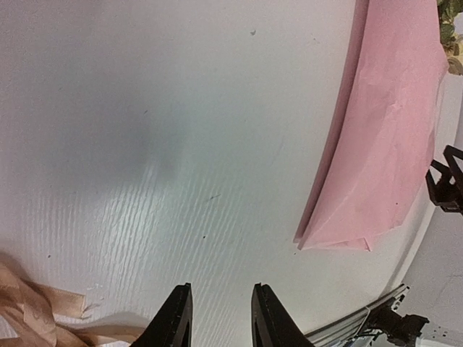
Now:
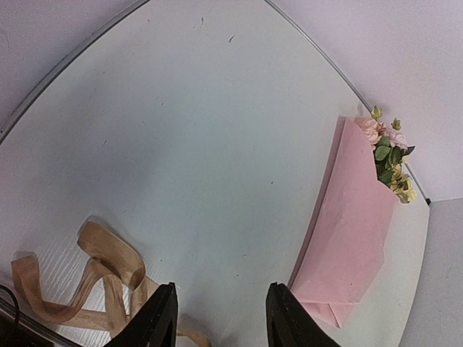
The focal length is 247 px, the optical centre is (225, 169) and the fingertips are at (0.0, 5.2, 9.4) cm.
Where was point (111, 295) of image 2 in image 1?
[14, 321]
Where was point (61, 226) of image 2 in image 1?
out of view
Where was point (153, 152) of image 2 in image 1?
out of view
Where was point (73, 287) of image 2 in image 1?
out of view
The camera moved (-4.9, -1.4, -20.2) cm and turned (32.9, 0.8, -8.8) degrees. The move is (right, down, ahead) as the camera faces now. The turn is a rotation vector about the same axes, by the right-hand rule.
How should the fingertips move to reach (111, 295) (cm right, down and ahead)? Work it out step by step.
Match in image 1: (14, 321)
Lens distortion: too large to triangulate
Estimated depth ≈ 24.2 cm
Right of the camera ≈ -13.3 cm
Down from the camera ≈ 14.8 cm
From the fingertips = (right, down, depth) - fingertips = (-13.3, 14.8, 24.2) - (0.0, 5.2, 9.4) = (-13.3, 9.6, 14.8) cm
Between the fingers? no
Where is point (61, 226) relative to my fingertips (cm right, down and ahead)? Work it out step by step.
Match in image 1: out of view, so can't triangulate
Estimated depth ≈ 23.3 cm
Right of the camera ≈ -18.7 cm
Down from the camera ≈ 6.6 cm
From the fingertips = (right, down, depth) - fingertips = (-18.7, 6.6, 23.3) - (0.0, 5.2, 9.4) = (-18.7, 1.4, 13.9) cm
Between the fingers? no
